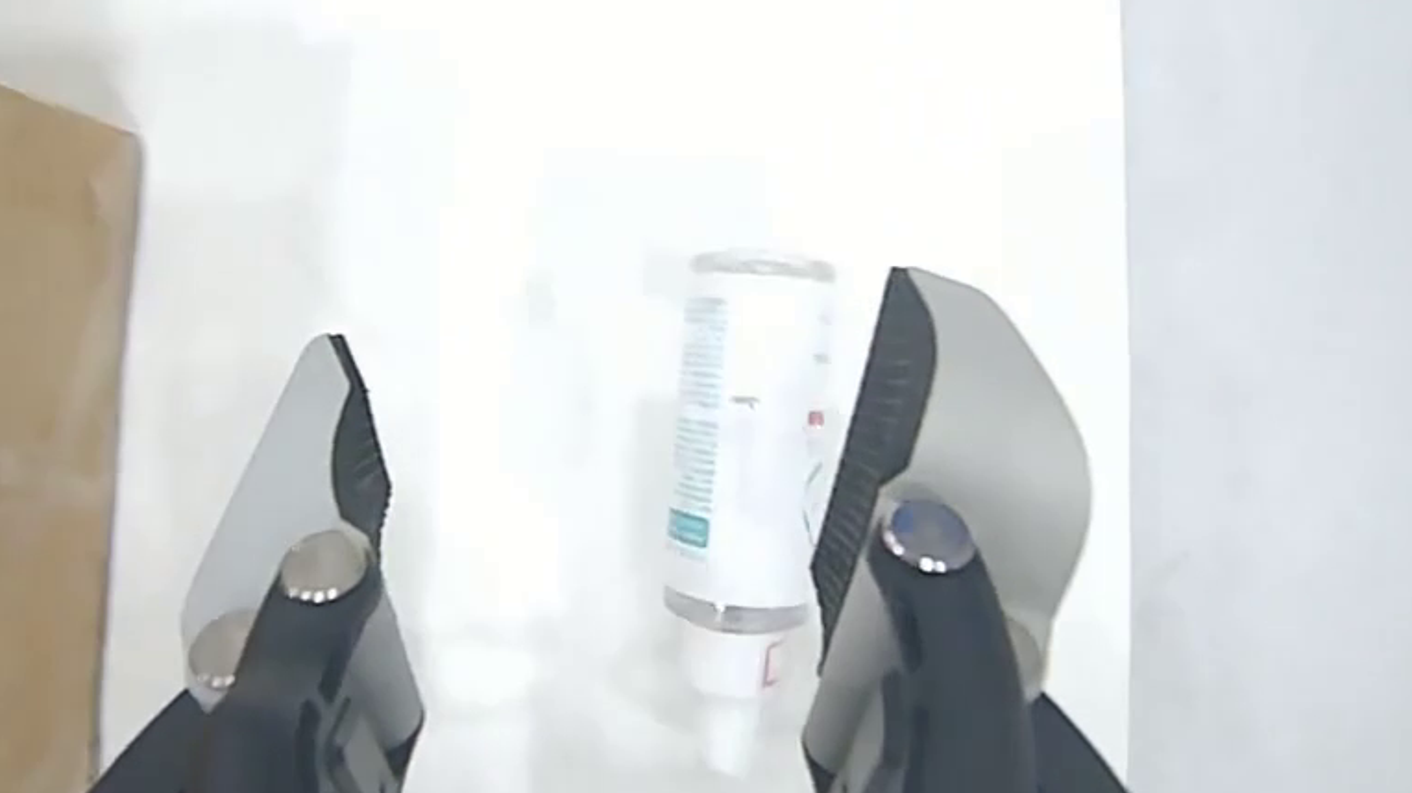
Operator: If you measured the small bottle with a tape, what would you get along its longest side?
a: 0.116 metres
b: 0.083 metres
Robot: a: 0.116 metres
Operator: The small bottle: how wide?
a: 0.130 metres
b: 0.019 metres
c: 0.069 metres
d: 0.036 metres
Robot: d: 0.036 metres
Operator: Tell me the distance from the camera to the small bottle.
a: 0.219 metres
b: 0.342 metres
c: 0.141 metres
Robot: a: 0.219 metres
